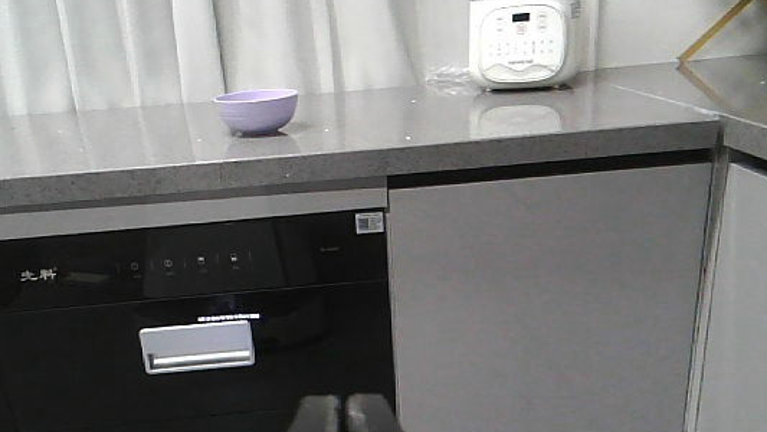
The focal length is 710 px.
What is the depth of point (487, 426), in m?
1.150
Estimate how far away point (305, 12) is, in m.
1.517
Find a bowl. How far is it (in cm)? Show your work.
Position in the image: (261, 111)
Edges: (219, 112), (294, 112)
Size in pixels = 294 - 219 = 75 px
Real size ~ 11.4 cm
Distance from the camera = focal length * real size / size in pixels = 710 * 11.4 / 75 = 107.9 cm
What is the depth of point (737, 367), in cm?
99.3
